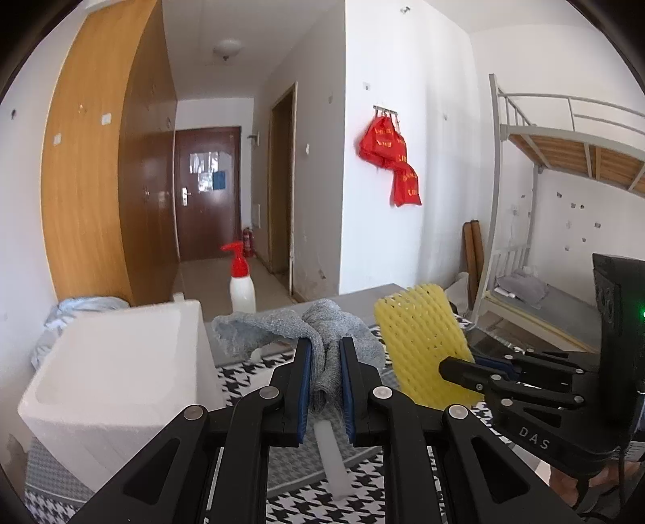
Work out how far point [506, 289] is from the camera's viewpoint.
Approximately 130 centimetres.
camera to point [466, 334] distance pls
Approximately 45 centimetres.
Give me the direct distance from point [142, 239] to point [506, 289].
Approximately 250 centimetres.
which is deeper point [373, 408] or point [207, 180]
Point [207, 180].
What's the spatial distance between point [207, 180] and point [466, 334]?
Approximately 375 centimetres.
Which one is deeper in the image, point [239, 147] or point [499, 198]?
Point [239, 147].
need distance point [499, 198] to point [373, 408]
Approximately 151 centimetres.
